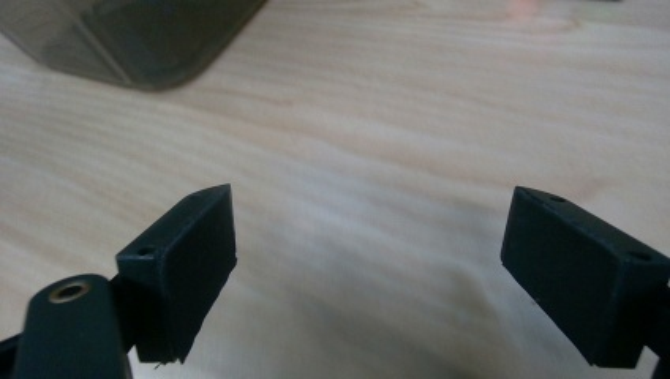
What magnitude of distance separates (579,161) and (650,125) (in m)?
0.036

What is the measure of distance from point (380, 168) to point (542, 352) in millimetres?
82

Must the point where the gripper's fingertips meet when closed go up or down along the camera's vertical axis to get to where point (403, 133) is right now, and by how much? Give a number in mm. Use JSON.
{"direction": "up", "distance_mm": 31}

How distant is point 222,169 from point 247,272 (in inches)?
1.96

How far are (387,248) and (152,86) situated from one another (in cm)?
14.7

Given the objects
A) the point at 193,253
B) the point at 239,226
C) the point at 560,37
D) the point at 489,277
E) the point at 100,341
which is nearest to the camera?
the point at 100,341

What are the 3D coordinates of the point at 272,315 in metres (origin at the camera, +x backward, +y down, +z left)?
(-0.114, 0.042, 0.021)

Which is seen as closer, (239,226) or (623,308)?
(623,308)

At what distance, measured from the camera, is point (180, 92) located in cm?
18.0

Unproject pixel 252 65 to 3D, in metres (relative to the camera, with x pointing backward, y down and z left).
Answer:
(-0.185, -0.067, 0.045)

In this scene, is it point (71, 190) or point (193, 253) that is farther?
point (71, 190)

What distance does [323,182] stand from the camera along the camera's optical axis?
5.51 inches

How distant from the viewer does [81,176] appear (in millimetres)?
157

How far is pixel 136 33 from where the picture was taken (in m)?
0.153

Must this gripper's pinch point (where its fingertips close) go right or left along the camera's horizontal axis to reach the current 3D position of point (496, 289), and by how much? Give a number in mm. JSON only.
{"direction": "right", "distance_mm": 44}

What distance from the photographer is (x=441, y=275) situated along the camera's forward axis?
115mm

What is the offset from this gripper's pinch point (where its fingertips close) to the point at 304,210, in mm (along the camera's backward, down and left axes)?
(-22, 2, 21)

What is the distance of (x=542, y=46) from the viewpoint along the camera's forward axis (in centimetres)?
16.8

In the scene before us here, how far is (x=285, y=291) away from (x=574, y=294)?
8.3cm

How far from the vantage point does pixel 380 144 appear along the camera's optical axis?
147 millimetres

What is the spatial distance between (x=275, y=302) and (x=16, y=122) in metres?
0.180

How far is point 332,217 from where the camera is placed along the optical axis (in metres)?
0.131

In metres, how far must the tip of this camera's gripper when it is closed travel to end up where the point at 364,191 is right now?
0.024

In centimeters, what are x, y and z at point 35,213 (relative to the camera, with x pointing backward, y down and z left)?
(-14.8, 1.1, 13.0)

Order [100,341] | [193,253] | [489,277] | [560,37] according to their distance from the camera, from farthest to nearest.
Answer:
[560,37]
[489,277]
[193,253]
[100,341]

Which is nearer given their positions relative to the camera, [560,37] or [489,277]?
[489,277]

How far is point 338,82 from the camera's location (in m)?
0.170
